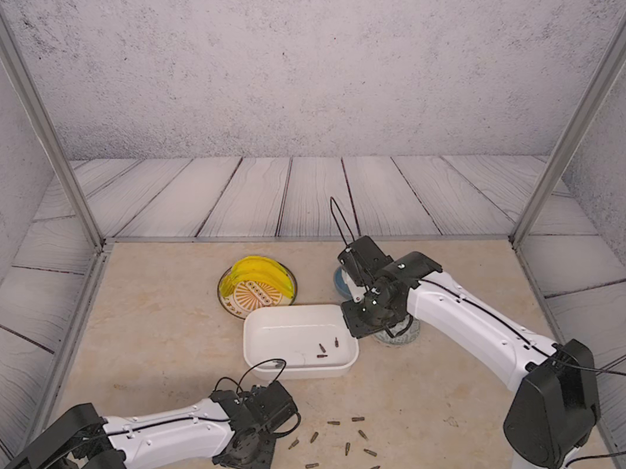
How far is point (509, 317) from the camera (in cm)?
106.4
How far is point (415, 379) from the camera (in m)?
0.959
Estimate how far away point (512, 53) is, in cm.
89.3
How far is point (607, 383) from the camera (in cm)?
94.0
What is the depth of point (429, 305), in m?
0.580
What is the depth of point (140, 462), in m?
0.476
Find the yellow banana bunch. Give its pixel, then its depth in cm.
(252, 268), 109.3 cm
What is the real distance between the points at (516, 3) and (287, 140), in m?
0.516
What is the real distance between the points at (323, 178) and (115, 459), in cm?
84.0
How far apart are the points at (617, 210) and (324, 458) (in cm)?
77.4
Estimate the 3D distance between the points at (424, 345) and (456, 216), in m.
0.413
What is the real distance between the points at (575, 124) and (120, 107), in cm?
100.8
